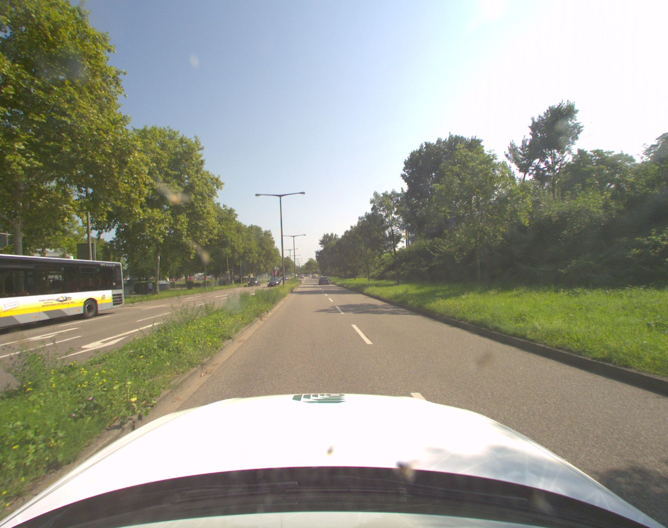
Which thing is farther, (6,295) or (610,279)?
(610,279)

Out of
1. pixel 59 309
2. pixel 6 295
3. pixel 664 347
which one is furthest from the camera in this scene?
pixel 59 309

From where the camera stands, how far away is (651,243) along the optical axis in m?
11.4

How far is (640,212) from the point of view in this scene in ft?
47.2

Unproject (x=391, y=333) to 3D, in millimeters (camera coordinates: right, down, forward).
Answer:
(1518, 1842, 8611)

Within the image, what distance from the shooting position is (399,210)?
2999 centimetres

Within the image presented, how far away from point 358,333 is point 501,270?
588 inches

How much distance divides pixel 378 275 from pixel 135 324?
42.0 m

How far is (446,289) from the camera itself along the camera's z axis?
20154mm

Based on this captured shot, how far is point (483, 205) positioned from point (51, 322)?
20.8 metres

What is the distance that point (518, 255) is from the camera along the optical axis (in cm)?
1962

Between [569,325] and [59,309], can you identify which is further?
[59,309]

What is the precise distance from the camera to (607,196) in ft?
56.9

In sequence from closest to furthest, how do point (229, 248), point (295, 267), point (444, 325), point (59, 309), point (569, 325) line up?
point (569, 325) → point (444, 325) → point (59, 309) → point (229, 248) → point (295, 267)

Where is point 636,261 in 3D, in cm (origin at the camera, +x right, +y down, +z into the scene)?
(1009, -7, 1139)

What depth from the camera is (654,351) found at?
497 centimetres

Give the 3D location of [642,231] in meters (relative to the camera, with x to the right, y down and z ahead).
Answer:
(12.53, -1.28, 13.89)

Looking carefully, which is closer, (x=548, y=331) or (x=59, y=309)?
(x=548, y=331)

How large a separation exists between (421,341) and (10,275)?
1432 cm

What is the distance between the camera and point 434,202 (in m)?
18.2

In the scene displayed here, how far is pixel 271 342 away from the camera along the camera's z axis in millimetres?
7308

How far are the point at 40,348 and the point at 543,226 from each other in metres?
21.1

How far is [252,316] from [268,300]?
172 inches
